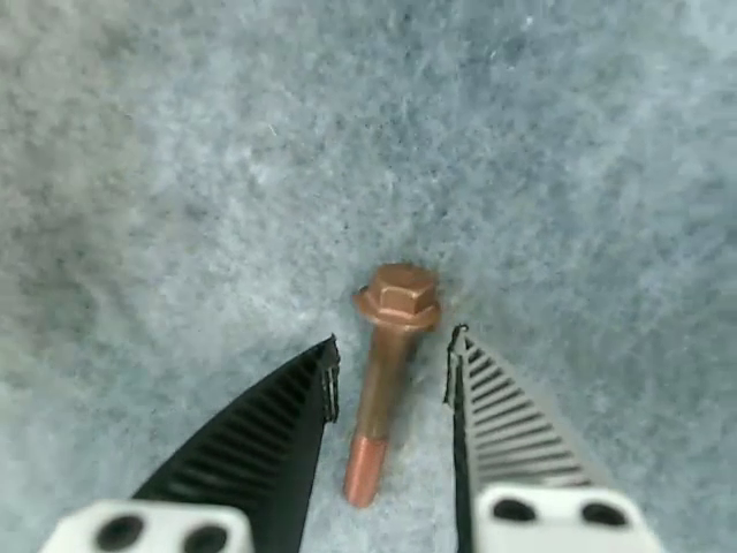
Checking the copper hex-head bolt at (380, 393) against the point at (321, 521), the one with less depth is the copper hex-head bolt at (380, 393).
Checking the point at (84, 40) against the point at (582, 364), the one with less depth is the point at (84, 40).
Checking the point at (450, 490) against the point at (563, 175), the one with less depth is the point at (563, 175).
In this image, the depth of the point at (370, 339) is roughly 14.0 cm.
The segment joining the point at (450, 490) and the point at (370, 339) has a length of 5.5 cm.
